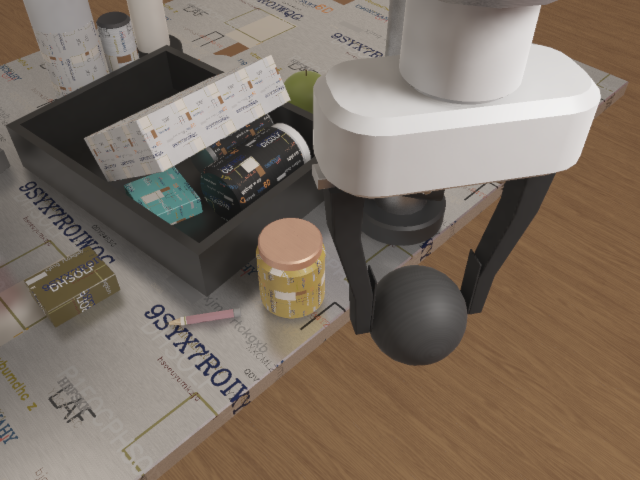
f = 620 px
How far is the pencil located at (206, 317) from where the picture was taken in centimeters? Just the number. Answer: 73.3
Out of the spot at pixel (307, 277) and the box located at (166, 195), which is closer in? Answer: spot at pixel (307, 277)
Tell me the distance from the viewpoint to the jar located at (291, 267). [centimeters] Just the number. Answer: 67.7
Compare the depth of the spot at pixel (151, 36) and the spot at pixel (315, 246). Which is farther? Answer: spot at pixel (151, 36)
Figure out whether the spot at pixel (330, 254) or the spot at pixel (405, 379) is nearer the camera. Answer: spot at pixel (330, 254)
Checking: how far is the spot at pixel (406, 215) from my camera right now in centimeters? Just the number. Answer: 81.8
